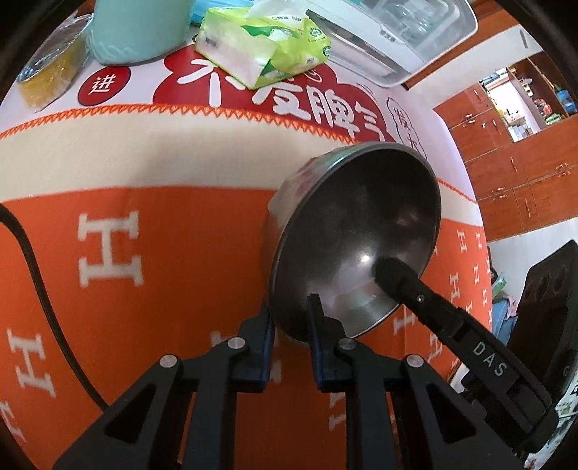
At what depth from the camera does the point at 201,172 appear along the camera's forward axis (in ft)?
0.461

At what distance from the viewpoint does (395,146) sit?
0.088 m

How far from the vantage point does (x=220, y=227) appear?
0.140 meters

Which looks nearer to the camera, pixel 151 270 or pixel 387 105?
pixel 151 270

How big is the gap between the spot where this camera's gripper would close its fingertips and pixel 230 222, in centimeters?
6.4

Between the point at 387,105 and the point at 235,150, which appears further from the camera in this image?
the point at 387,105

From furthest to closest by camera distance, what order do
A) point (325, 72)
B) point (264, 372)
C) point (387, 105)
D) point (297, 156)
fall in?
point (387, 105), point (325, 72), point (297, 156), point (264, 372)

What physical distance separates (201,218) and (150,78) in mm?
151

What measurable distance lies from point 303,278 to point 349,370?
0.257 ft

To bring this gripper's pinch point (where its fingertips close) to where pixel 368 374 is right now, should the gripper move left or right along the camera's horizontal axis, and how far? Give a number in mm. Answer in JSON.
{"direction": "right", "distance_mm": 27}

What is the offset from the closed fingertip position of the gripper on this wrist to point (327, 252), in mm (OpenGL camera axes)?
(27, 30, -18)

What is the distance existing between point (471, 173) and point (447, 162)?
1527mm

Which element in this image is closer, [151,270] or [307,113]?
[151,270]

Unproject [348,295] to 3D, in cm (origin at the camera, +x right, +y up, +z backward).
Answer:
(4.4, -3.6, -15.5)

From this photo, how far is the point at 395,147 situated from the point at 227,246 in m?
0.113

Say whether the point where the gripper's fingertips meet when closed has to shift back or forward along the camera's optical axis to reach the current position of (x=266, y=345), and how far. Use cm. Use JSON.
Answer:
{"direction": "back", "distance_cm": 5.1}

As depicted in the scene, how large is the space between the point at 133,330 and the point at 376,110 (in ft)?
1.300

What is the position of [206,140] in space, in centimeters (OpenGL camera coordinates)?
(-6.1, 7.9, -14.6)

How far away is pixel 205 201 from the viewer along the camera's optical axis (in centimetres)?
13.9

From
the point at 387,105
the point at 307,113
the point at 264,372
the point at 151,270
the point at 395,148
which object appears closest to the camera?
the point at 264,372

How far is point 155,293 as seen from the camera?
113 mm

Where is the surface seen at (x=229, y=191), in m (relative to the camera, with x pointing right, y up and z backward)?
(-0.040, 0.038, -0.148)

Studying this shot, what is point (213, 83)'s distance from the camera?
159 millimetres

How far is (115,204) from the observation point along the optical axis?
0.108 m

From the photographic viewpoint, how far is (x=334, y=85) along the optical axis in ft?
0.806

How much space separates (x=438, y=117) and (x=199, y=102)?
2.357ft

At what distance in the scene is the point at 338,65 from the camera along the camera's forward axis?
0.887 feet
